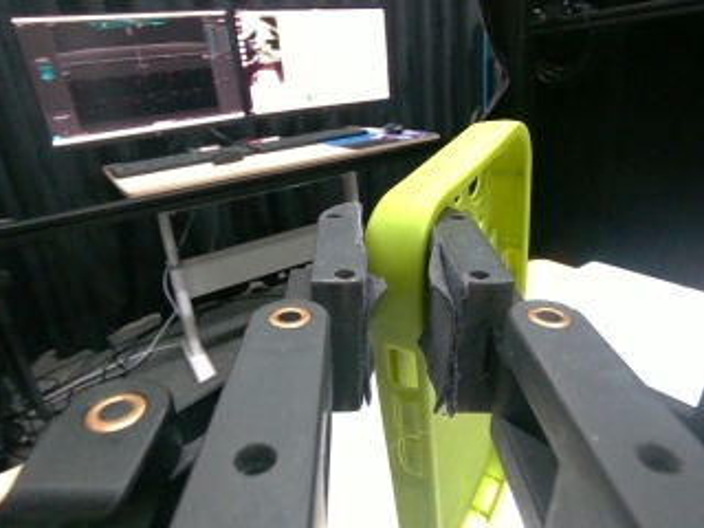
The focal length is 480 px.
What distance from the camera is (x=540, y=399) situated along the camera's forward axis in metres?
0.065

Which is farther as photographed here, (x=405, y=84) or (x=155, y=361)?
(x=405, y=84)

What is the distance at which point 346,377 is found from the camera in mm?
87

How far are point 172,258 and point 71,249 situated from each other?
0.521 meters

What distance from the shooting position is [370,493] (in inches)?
14.28

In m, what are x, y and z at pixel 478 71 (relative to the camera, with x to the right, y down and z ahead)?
(0.690, -1.049, 2.583)

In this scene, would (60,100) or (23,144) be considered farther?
(23,144)

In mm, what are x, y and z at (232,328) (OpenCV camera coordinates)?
(-511, 278, 2049)

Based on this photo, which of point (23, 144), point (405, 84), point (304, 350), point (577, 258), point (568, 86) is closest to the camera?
point (304, 350)

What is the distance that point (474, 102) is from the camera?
2629 mm

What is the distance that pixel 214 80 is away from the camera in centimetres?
162.9

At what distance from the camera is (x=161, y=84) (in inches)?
60.85

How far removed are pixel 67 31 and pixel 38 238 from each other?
755mm

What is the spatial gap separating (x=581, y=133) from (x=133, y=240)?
174.3 cm

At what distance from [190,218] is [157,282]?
0.378 meters

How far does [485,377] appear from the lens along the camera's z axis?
86mm

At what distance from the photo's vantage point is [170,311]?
2166 millimetres
